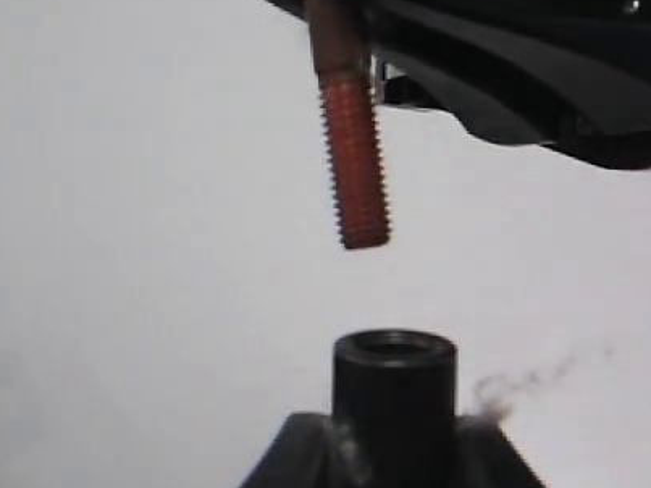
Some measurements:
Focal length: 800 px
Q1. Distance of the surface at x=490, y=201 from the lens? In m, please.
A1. 0.702 m

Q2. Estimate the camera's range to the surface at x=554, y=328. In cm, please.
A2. 71.8 cm

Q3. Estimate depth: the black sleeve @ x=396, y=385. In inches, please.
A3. 3.9 in

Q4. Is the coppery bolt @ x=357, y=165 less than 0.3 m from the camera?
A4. yes

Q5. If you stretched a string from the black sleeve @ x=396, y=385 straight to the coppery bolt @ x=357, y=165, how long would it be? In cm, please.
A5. 4.0 cm

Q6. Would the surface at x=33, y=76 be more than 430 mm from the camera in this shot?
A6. yes

